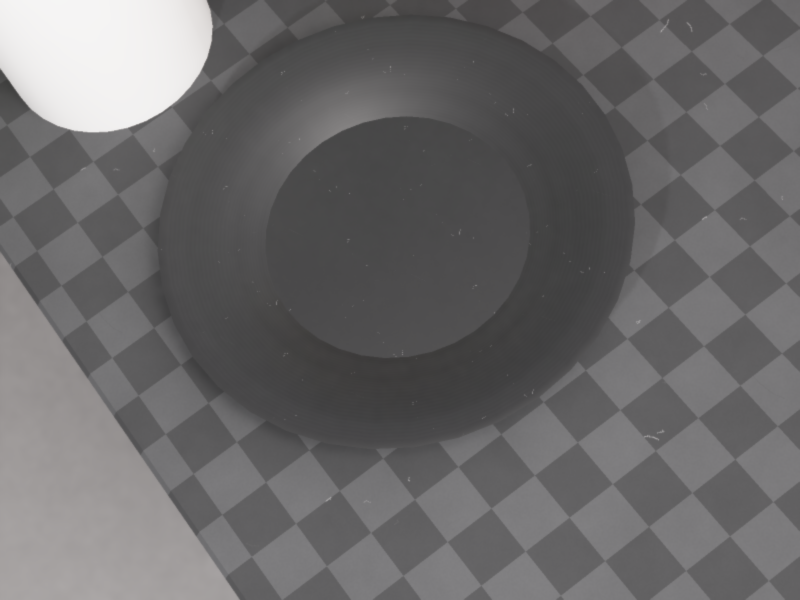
pixel (346, 182) z-depth = 581 mm.
pixel (492, 297) z-depth = 554 mm.
pixel (92, 14) z-depth = 540 mm.
pixel (298, 250) z-depth = 572 mm.
